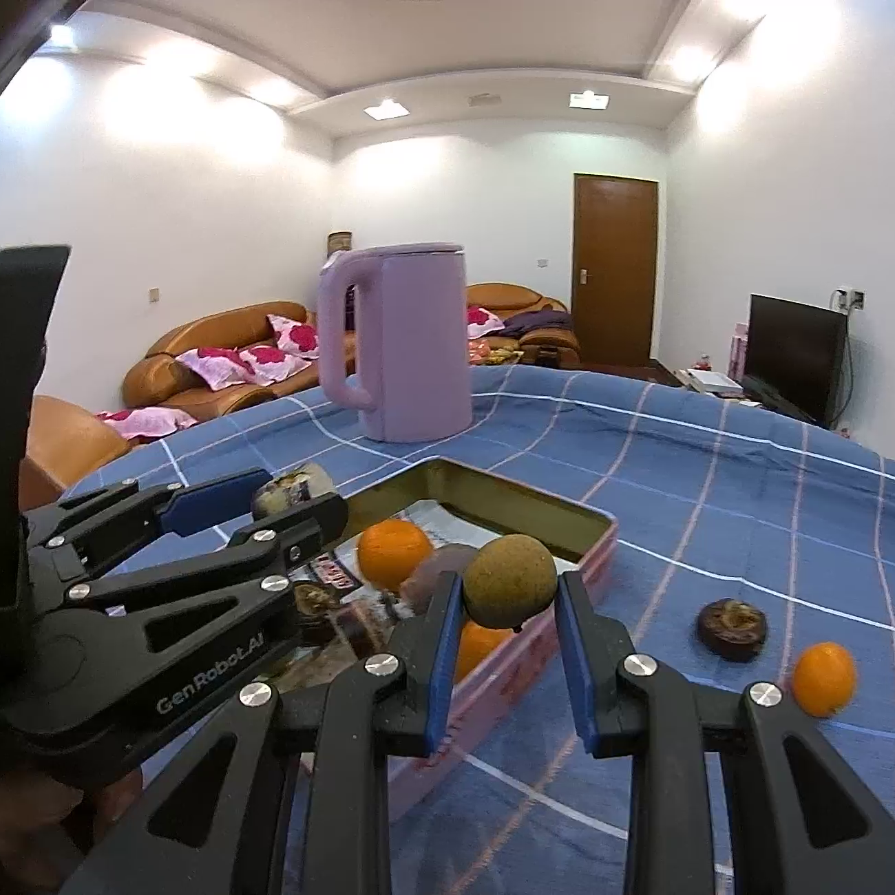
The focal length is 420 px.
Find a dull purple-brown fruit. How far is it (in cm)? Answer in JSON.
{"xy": [452, 557], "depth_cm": 19.9}
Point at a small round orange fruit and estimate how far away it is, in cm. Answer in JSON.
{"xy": [823, 679], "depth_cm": 14.2}
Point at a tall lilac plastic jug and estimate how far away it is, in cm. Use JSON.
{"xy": [410, 393], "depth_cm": 43.6}
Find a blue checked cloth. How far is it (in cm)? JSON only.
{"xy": [533, 800], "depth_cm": 12.9}
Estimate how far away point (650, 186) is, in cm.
339.1
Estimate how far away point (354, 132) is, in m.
3.298
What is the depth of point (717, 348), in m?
2.608
